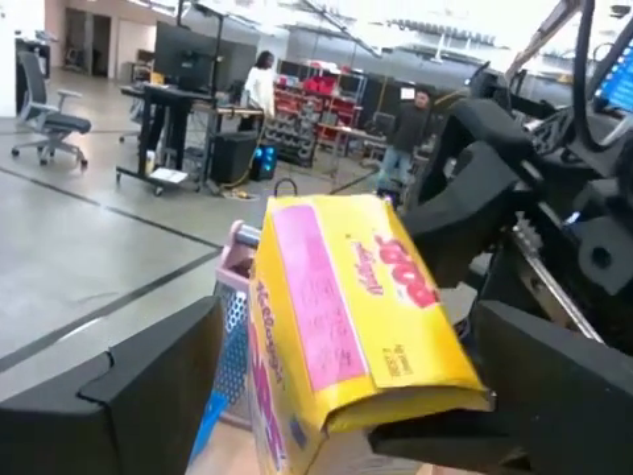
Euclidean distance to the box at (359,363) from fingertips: 2.4 centimetres.
